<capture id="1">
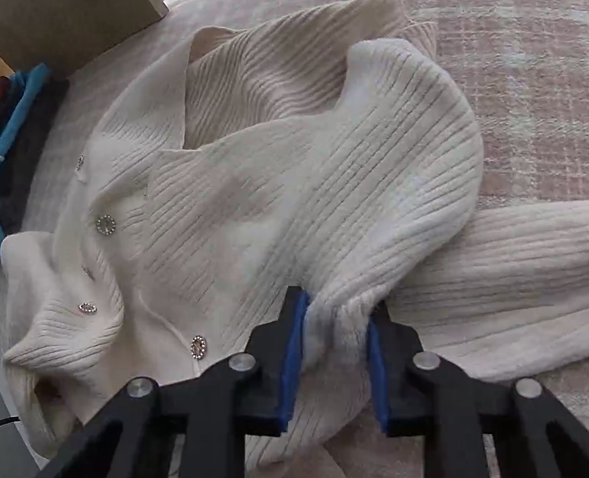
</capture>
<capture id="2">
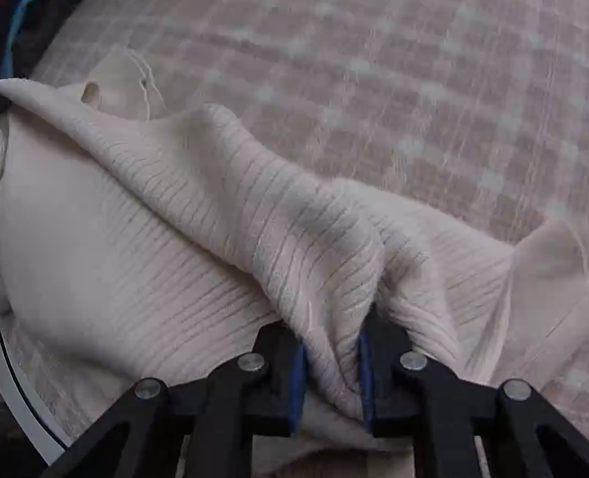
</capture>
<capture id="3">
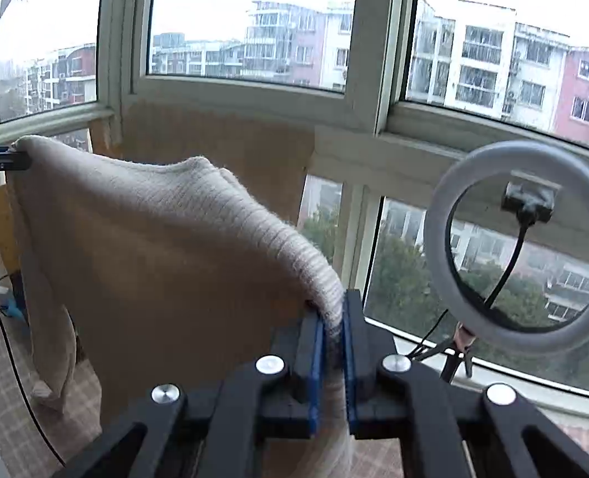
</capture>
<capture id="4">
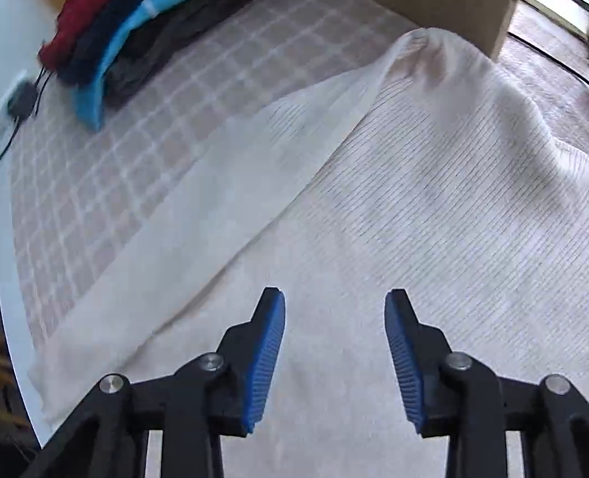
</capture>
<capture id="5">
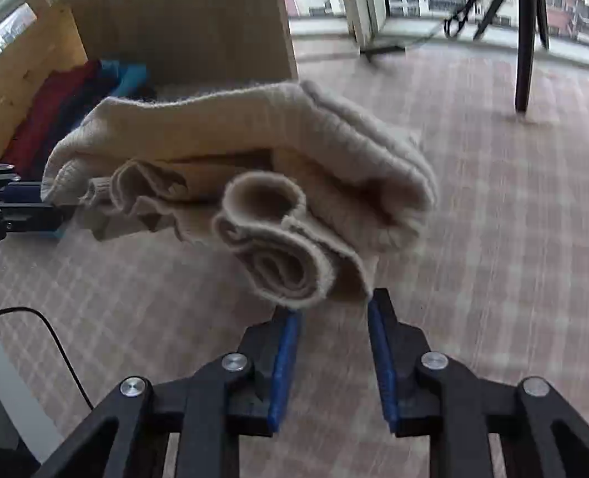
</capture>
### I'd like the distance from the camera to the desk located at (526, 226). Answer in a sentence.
The depth is 24.8 centimeters.

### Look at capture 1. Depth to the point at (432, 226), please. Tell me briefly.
Roughly 9.3 centimeters.

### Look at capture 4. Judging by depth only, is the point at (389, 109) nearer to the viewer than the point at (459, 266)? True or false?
false

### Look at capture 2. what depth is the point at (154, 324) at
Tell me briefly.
12.8 centimeters from the camera.

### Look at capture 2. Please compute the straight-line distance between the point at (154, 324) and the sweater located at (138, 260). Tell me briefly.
About 2.8 centimeters, straight-line.

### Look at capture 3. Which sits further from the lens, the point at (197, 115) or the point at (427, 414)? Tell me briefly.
The point at (197, 115), by depth.

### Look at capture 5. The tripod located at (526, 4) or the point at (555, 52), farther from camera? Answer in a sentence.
The point at (555, 52) is further.

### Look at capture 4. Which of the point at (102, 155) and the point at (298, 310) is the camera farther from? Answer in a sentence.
The farther one is the point at (102, 155).

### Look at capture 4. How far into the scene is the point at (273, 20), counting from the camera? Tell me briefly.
About 31.3 centimeters.

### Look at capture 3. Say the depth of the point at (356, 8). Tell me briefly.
37.6 centimeters, roughly.

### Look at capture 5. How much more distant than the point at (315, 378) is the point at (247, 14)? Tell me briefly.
Something like 14.3 centimeters.

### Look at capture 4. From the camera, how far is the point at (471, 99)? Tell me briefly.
Maybe 22.4 centimeters.

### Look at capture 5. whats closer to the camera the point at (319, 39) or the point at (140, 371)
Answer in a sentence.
The point at (140, 371) is in front.

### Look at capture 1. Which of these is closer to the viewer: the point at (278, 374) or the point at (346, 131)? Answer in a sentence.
The point at (278, 374) is nearer the lens.

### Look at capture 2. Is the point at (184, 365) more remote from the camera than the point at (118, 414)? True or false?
true

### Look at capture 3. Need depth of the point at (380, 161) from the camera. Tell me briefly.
45.1 centimeters from the camera.

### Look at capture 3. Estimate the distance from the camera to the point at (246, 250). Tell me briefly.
Somewhere near 12.0 centimeters.

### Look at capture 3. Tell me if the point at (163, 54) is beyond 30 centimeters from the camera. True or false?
true

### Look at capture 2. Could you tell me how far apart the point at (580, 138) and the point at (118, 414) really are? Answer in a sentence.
It's about 22.8 centimeters.

